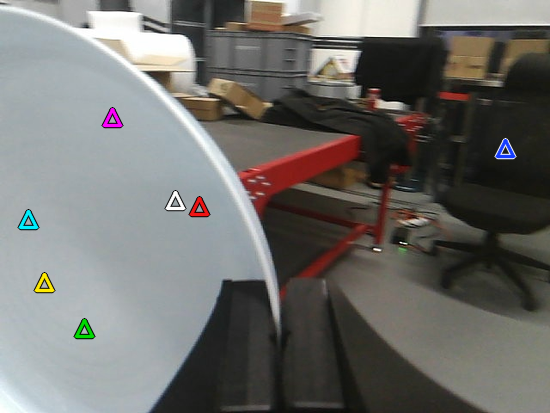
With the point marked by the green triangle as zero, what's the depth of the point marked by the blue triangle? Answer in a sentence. Seen from the camera, the point marked by the blue triangle lies further off than the point marked by the green triangle by about 2.185 m.
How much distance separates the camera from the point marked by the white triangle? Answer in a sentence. Relative to the camera, the point marked by the white triangle sits at a depth of 0.137 m.
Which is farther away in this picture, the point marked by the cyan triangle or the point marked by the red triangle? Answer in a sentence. When the point marked by the cyan triangle and the point marked by the red triangle are compared by camera distance, the farther is the point marked by the cyan triangle.
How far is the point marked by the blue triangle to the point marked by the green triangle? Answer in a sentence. Measured in 3D, the distance from the point marked by the blue triangle to the point marked by the green triangle is 2.579 m.
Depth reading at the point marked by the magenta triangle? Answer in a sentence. Looking through the camera, the point marked by the magenta triangle is about 0.136 m away.
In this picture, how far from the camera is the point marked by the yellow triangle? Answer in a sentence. Relative to the camera, the point marked by the yellow triangle sits at a depth of 0.161 m.
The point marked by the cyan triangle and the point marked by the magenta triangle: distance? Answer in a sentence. The estimated distance from the point marked by the magenta triangle to the point marked by the cyan triangle is 0.057 m.
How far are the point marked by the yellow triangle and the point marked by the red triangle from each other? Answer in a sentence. Between the point marked by the yellow triangle and the point marked by the red triangle, the distance is 0.075 m.
